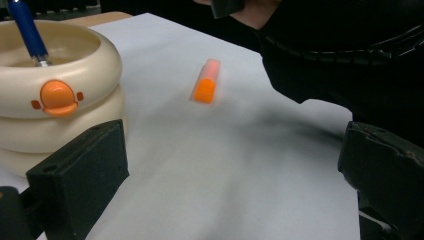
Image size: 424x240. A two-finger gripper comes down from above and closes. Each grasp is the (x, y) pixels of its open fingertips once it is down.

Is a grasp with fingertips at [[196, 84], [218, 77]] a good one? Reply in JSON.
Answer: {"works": false, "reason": "too_narrow"}

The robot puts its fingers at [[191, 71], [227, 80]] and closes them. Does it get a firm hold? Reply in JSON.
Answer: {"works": true}

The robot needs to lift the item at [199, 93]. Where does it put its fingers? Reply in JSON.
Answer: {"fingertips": [[193, 77], [223, 83]]}

